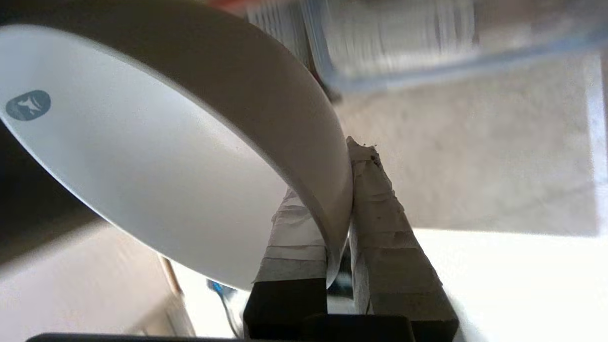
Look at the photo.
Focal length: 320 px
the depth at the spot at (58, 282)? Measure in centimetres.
I'd say 95.8 cm.

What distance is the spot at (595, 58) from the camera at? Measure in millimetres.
Roughly 485 mm.

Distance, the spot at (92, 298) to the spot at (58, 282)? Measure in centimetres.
Best guess: 13.3 cm.

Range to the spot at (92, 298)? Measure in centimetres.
105.0 cm from the camera.

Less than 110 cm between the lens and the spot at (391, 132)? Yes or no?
yes

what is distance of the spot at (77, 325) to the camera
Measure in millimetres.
1024 mm, roughly.

